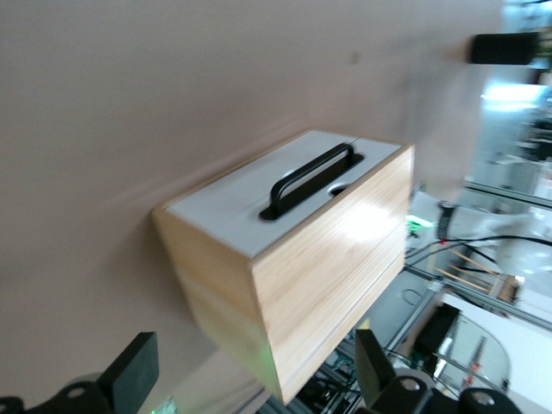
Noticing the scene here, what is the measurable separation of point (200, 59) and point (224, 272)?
28.3 centimetres

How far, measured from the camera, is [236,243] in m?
0.36

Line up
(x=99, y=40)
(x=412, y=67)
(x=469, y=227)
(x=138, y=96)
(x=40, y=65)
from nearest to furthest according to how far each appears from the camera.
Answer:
(x=40, y=65) → (x=99, y=40) → (x=138, y=96) → (x=412, y=67) → (x=469, y=227)

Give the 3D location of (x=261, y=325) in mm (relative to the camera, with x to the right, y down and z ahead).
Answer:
(-19, 127, 369)

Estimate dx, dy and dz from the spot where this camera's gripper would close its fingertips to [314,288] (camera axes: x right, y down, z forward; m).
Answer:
(0.055, 0.035, 0.256)

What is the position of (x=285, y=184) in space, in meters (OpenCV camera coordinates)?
(0.007, -0.031, 0.392)

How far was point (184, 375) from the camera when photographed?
0.59 metres

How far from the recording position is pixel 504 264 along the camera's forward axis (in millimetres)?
906

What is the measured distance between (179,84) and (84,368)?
0.40 m

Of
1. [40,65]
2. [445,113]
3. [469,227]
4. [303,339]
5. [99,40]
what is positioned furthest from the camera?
[445,113]

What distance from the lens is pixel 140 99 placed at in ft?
1.32

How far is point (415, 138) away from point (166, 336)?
0.90 metres

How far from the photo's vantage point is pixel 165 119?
1.420ft

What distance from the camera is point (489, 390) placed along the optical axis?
0.10 meters

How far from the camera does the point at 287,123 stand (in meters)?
0.60

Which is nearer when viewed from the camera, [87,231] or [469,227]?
[87,231]

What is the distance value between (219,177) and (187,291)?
0.613 ft

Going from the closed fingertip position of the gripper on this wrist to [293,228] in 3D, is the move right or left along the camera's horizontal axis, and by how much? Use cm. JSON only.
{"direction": "right", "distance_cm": 2.7}

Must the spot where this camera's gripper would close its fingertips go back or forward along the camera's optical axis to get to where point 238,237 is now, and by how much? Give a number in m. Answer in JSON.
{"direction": "forward", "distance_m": 0.208}

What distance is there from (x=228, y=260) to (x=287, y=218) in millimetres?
83

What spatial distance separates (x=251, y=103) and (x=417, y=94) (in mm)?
638

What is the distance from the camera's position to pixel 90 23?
0.34m

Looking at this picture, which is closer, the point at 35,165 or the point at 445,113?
the point at 35,165

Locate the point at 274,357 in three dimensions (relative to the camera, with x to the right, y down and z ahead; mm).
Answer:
(-5, 175, 398)

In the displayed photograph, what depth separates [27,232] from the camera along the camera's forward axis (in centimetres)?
35.6

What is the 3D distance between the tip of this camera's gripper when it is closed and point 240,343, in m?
0.32

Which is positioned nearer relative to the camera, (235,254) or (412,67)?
(235,254)
